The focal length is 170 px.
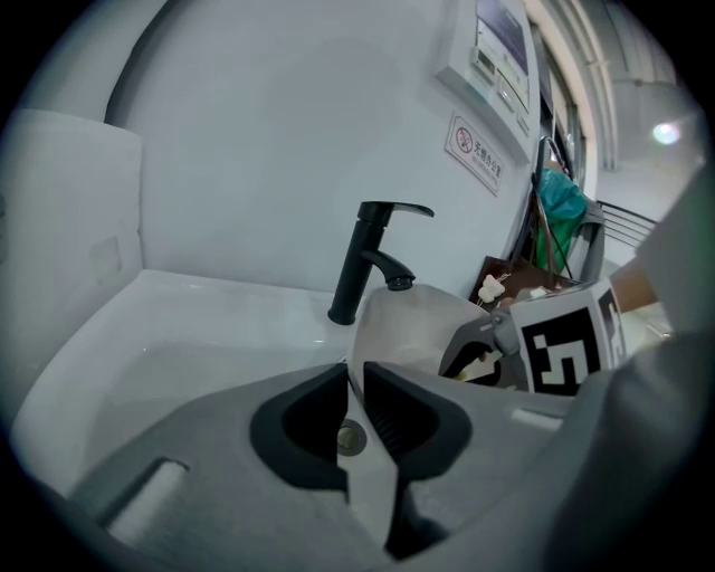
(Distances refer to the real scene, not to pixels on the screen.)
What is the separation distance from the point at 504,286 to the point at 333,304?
19.64 inches

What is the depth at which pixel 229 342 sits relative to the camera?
16.2 centimetres

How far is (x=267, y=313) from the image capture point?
22.1 centimetres

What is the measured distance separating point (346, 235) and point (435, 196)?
0.22m

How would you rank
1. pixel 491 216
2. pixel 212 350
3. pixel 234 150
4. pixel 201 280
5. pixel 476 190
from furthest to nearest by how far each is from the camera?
pixel 491 216
pixel 476 190
pixel 201 280
pixel 234 150
pixel 212 350

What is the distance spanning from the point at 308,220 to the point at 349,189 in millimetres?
88

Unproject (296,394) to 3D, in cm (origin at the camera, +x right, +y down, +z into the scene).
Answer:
(-2.7, 5.0, 6.5)

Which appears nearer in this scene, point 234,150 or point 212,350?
point 212,350

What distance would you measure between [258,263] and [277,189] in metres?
0.13

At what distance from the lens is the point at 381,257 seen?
0.589 feet

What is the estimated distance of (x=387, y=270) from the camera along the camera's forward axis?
164mm

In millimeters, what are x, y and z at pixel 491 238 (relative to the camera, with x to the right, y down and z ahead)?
(426, -143, 445)

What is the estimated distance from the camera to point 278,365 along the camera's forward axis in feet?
0.54

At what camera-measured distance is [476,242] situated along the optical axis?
427 mm

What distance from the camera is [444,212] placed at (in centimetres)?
35.2

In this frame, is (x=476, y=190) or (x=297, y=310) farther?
(x=476, y=190)

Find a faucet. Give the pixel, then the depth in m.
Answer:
[363,263], 0.213 m

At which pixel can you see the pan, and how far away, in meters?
(408, 325), 0.245 meters

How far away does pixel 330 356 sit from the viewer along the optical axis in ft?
0.65
